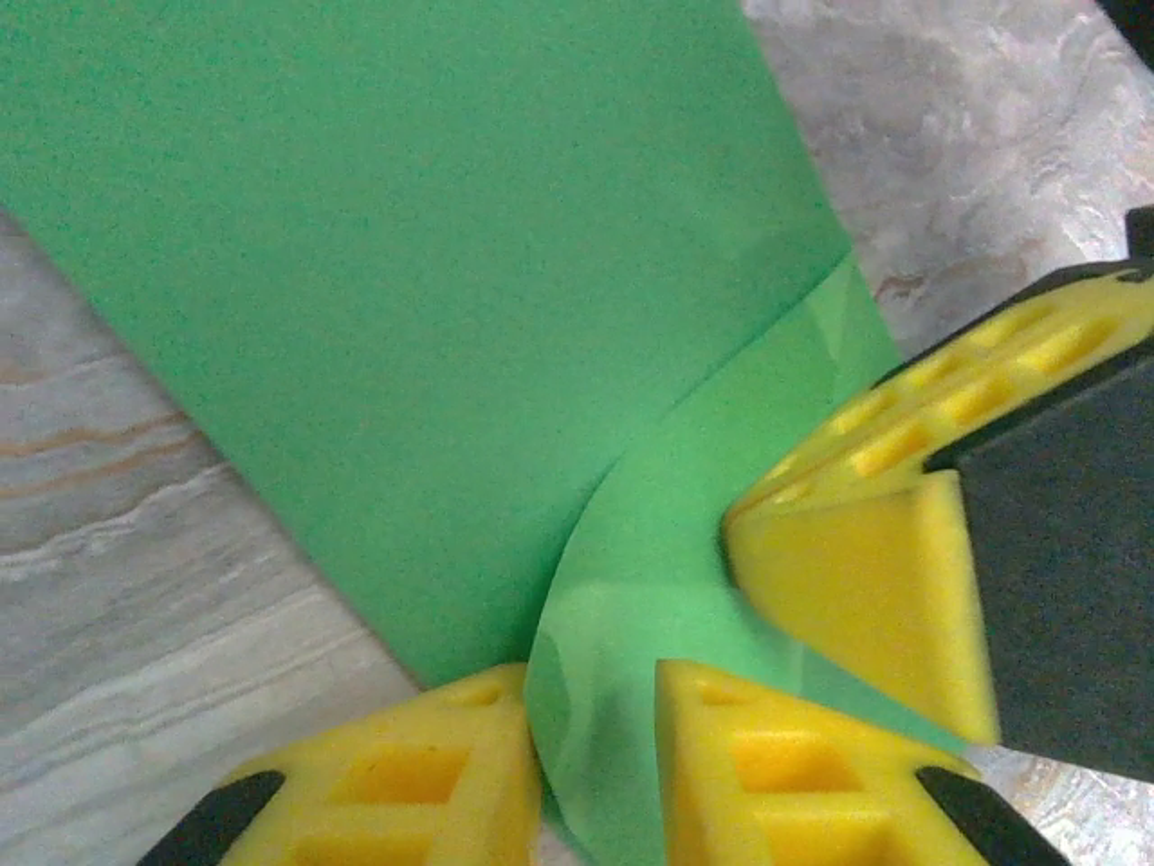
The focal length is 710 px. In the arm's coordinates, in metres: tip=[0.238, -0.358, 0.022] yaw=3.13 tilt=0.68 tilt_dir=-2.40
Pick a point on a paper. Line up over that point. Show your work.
Paper: pixel (642, 594)
Where the gripper would land: (577, 688)
Gap right in the picture ≈ 0.011 m
Gap up in the picture ≈ 0.012 m
Picture right, in the arm's axes = (cos(yaw), sin(yaw)) = (cos(3.13), sin(3.13)) = (-1.000, 0.012)
Picture up, in the arm's axes = (-sin(yaw), cos(yaw)) = (-0.012, -1.000)
Move = gap right * picture right + gap up * picture up = 0.011 * (-1.000, 0.012) + 0.012 * (-0.012, -1.000) = (-0.011, -0.012) m
Target = tip + move = (0.238, -0.358) + (-0.011, -0.012) = (0.227, -0.370) m
Distance to move = sqrt((-0.011)^2 + (-0.012)^2) = 0.016 m
Lined up before moving (within 0.02 m)? 0.016 < 0.02, so yes
